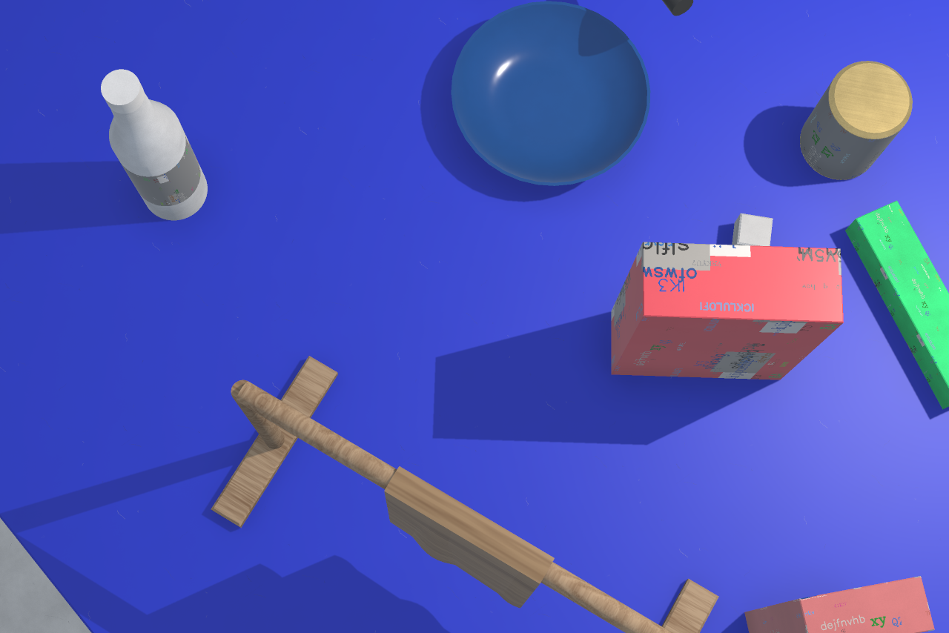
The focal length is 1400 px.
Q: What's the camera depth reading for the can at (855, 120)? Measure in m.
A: 1.22 m.
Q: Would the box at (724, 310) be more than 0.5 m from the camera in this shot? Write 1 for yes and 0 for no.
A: 1
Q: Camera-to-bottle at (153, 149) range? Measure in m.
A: 1.15 m.
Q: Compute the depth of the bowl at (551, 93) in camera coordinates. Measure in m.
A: 1.33 m.
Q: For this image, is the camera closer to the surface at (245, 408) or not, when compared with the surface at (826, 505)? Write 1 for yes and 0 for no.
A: 1
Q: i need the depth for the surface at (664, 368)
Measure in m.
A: 1.24 m.
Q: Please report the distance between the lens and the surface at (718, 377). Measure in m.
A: 1.27 m.
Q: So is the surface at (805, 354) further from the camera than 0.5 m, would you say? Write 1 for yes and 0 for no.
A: 1
